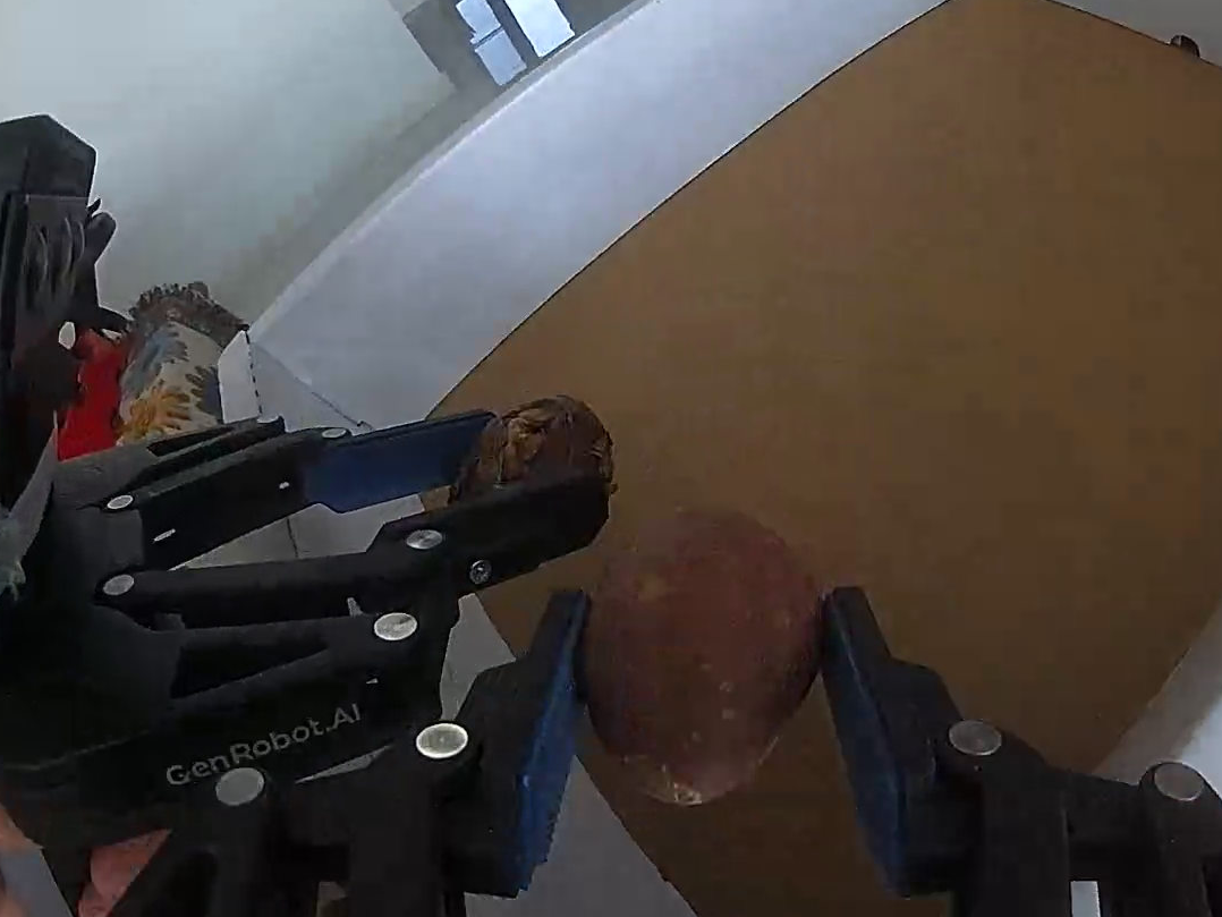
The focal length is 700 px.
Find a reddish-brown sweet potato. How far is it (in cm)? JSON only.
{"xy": [705, 664], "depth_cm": 10.0}
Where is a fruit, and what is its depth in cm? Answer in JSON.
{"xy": [541, 440], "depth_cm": 16.2}
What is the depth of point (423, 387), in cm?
30.4
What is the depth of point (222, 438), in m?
0.157
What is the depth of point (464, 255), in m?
0.278
